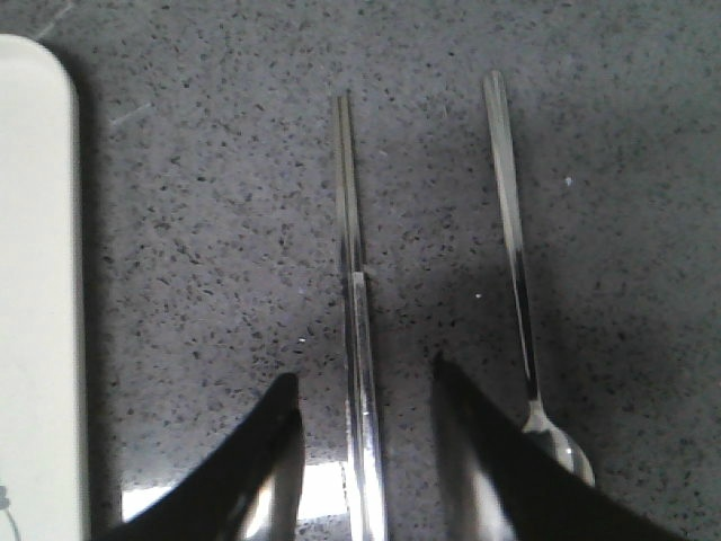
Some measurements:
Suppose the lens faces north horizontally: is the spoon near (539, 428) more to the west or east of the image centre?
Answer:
east
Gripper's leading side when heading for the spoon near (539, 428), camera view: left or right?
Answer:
right
